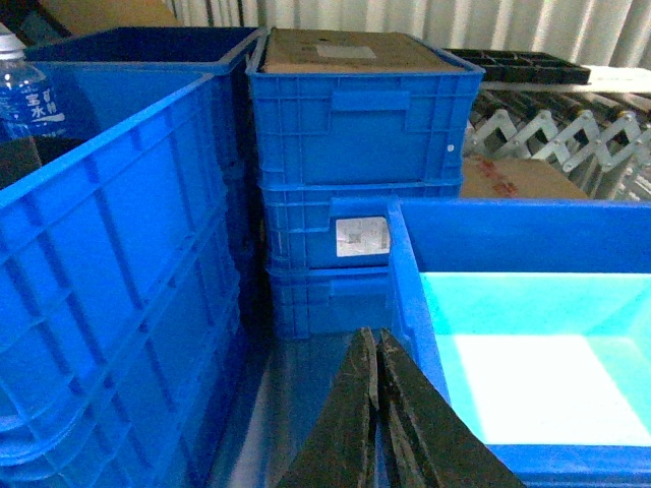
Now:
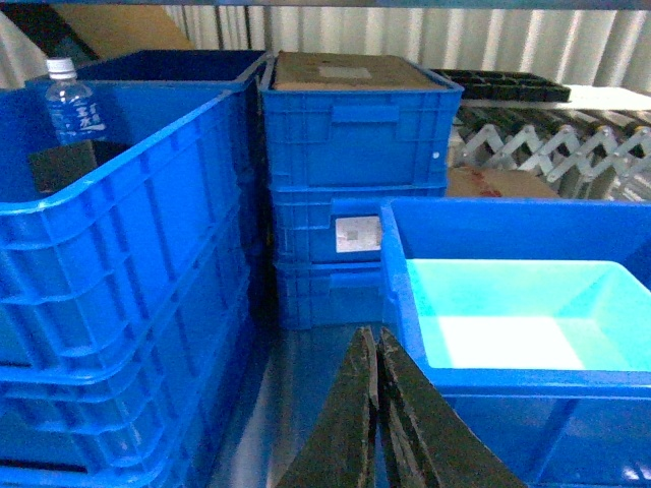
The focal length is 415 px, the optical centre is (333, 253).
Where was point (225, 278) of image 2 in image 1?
[210, 291]
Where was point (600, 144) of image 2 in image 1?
[622, 131]
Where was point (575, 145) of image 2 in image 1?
[594, 132]
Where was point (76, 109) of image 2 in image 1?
[26, 96]
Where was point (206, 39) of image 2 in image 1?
[195, 14]
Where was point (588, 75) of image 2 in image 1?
[605, 55]
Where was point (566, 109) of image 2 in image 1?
[584, 92]
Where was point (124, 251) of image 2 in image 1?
[64, 287]
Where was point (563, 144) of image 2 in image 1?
[581, 131]
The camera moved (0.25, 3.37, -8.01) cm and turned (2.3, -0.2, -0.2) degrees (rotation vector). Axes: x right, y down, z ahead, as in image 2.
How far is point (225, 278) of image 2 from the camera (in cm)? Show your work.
In image 1: (210, 291)
Lens distortion: small
Without the rotation = (210, 291) rotated by (-2.3, 0.2, 0.2) degrees = (211, 307)
Shift in y = 307 - 278 = 29 px
Pixels from centre = 307 - 253 = 54 px
Depth = (focal length * move down - pixels from centre * move ahead) / shift = (415 * 3.37 - 54 * (-8.01)) / 29 = (1398.55 - (-432.54)) / 29 = 1831.09 / 29 = 63.1 cm
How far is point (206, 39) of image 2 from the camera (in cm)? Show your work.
In image 1: (195, 14)
Lens distortion: small
Without the rotation = (195, 14) rotated by (-2.3, 0.2, 0.2) degrees = (200, 35)
Shift in x = 200 - 206 = -6 px, too small to triangulate
Estimated depth ~ 142.7 cm
